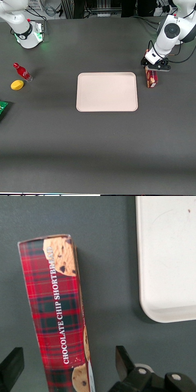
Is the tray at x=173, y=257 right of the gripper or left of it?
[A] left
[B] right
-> [B]
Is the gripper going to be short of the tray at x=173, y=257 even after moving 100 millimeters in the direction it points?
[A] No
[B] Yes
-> [A]
